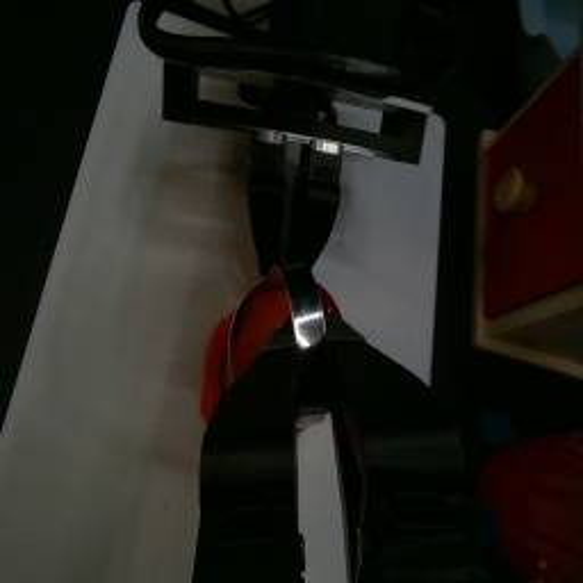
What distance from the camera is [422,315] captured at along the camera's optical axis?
276 mm

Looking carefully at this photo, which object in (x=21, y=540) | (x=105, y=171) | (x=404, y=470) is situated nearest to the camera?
(x=404, y=470)

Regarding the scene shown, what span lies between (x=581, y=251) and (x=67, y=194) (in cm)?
33.5

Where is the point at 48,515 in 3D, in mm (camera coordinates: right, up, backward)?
(-146, -102, -215)

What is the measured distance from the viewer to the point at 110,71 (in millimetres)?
270

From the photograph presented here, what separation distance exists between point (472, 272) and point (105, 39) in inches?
12.99

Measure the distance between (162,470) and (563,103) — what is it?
32.0cm

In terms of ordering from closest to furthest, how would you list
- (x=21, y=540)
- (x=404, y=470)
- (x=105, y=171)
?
1. (x=404, y=470)
2. (x=21, y=540)
3. (x=105, y=171)

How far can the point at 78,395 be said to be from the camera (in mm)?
229

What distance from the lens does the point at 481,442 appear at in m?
0.274

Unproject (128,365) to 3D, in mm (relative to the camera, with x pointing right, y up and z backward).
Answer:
(-107, -37, -237)

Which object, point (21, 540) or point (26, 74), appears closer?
point (21, 540)

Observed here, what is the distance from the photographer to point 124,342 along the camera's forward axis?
239mm

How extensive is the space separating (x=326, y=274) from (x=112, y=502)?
18.3cm

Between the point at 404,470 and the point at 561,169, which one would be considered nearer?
the point at 404,470

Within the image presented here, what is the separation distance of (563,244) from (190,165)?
25.5cm

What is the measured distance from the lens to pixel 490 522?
248 millimetres

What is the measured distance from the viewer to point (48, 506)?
0.216 meters

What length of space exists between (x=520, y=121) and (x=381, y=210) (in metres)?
0.118

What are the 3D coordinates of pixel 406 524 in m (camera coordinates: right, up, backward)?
(0.022, -0.033, -0.067)

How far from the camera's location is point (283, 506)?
0.070m

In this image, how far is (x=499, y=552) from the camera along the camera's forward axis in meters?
0.245
